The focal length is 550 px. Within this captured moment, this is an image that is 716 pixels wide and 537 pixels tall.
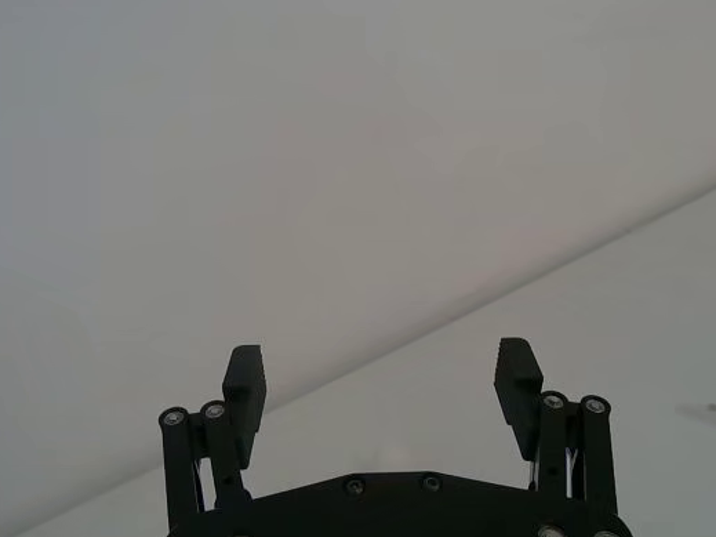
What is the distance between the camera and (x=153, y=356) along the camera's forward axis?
14.39 inches

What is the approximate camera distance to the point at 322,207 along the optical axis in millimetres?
372

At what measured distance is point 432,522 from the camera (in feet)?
0.335

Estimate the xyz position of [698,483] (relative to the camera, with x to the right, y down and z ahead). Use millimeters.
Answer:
(177, 112, 272)

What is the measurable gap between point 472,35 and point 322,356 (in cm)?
26.0

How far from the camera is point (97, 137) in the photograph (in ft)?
0.966

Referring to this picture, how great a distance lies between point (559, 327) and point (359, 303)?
15.5cm

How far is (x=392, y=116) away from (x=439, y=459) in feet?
0.744

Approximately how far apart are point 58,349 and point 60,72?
16.8 centimetres

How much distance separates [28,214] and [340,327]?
0.733ft

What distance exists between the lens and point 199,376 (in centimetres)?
39.0

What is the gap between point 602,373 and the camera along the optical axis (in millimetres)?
357

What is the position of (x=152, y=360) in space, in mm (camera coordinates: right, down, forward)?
(-139, 63, 367)

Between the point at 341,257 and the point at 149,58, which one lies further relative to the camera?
the point at 341,257

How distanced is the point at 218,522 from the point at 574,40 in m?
0.431

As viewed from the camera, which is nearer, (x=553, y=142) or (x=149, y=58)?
(x=149, y=58)

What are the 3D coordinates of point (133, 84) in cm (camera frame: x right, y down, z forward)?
(-11.9, -9.7, 29.1)

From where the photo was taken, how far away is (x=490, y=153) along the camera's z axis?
0.426 metres

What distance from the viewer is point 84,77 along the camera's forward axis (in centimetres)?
28.0

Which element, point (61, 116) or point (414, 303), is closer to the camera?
point (61, 116)

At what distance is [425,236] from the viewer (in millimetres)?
428
